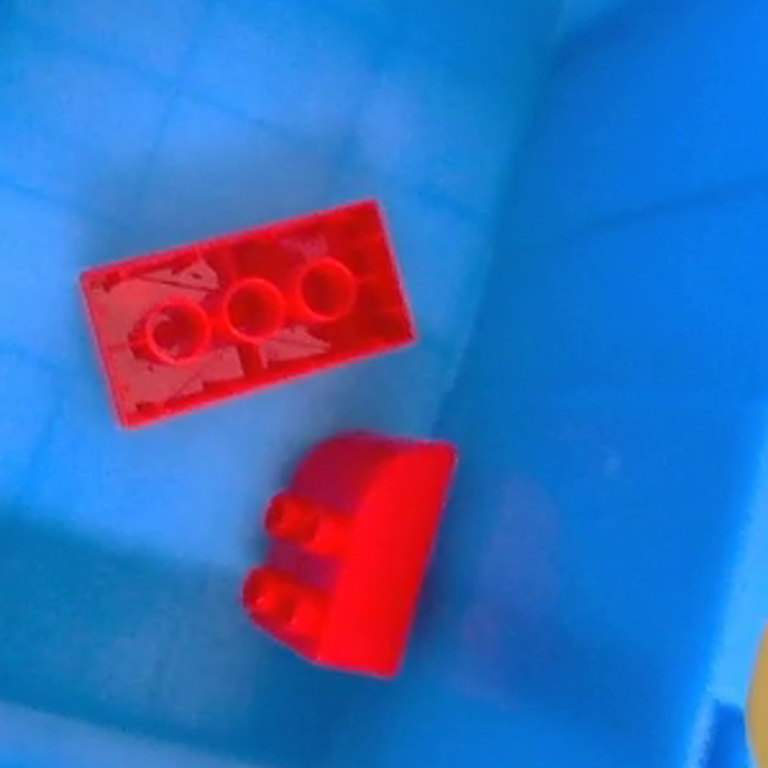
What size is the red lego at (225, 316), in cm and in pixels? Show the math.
True size ≈ 6.3 cm
Endpoints: (101, 352), (396, 267)
Size in the image = sqrt((396 - 101)^2 + (352 - 267)^2) = 307 px
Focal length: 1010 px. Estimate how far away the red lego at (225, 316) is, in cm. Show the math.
Depth = focal length * true size / size in the image = 1010 * 6.3 / 307 = 20.7 cm
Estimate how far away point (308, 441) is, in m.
0.229
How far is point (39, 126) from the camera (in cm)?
21.7
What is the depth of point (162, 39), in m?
0.227
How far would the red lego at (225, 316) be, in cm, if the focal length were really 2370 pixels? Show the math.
Depth = focal length * true size / size in the image = 2370 * 6.3 / 307 = 48.6 cm
